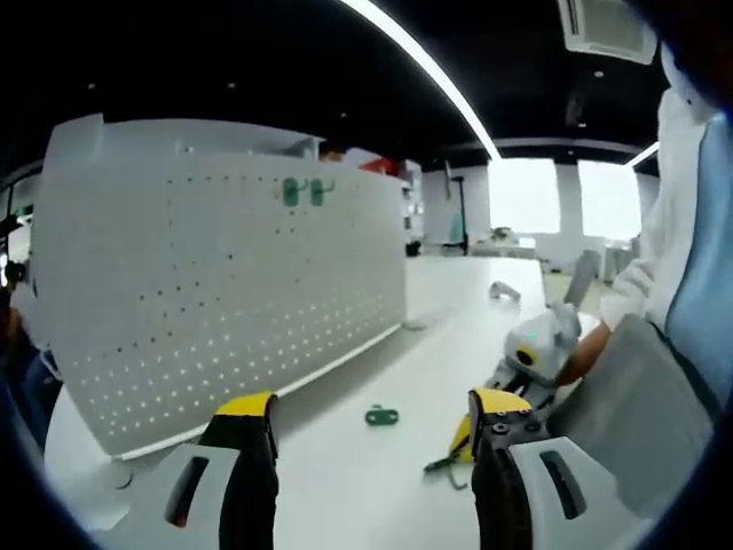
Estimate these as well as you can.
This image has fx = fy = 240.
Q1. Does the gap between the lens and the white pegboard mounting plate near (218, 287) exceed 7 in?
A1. Yes

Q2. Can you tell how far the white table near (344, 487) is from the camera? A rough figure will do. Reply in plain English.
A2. Judging by eye, the white table near (344, 487) is 7 in from the camera.

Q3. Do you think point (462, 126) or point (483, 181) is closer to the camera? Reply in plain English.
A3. Between point (462, 126) and point (483, 181), the one closer to the camera is point (462, 126).

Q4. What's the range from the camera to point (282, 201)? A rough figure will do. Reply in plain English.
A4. The scene depth at point (282, 201) is 13 in.

